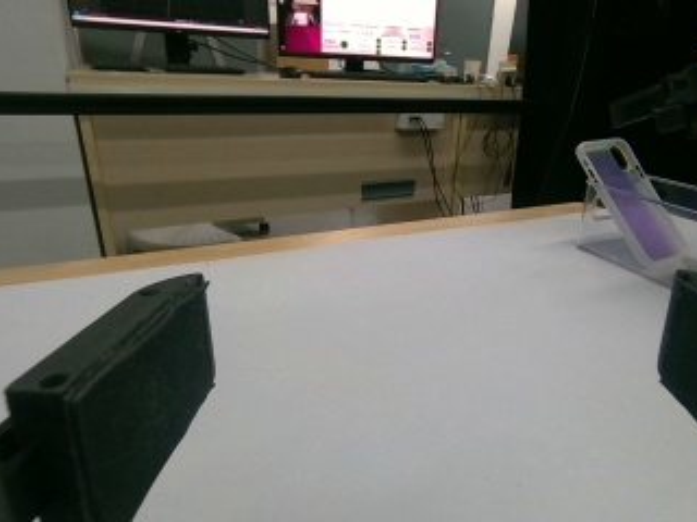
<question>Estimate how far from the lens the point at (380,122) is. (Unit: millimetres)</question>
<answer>~1566 mm</answer>
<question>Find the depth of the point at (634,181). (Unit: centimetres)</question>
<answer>~47.6 cm</answer>
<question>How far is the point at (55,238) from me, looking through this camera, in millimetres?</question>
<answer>~1324 mm</answer>
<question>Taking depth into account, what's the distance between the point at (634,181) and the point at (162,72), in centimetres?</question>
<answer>~131.0 cm</answer>
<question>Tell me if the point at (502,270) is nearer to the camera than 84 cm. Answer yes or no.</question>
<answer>yes</answer>
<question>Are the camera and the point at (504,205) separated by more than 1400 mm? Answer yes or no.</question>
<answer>yes</answer>
